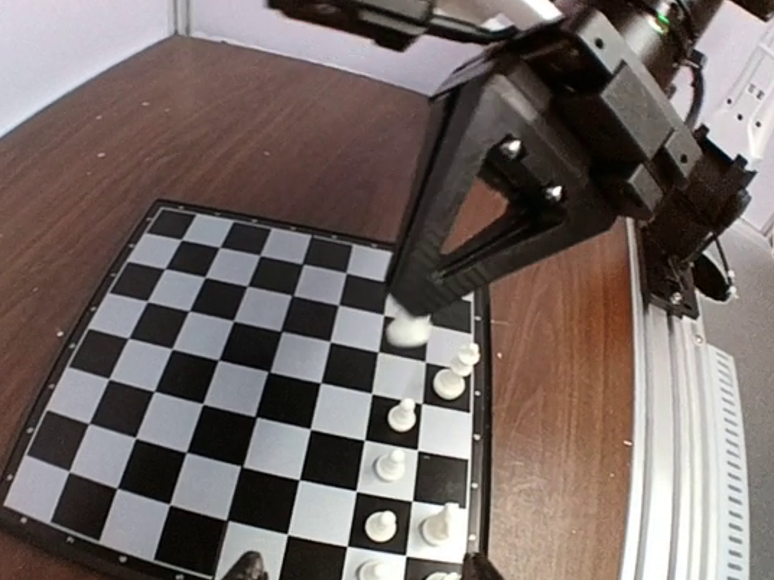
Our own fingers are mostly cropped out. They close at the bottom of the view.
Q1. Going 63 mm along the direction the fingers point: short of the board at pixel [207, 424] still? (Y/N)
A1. Y

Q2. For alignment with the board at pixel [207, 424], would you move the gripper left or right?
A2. left

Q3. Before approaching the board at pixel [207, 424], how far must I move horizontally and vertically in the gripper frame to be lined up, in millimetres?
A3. left 90 mm; down 74 mm

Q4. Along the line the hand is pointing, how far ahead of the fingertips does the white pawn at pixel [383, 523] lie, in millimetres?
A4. roughly 109 mm

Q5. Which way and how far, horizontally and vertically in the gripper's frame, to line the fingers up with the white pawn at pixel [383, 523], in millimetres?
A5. right 10 mm; down 102 mm

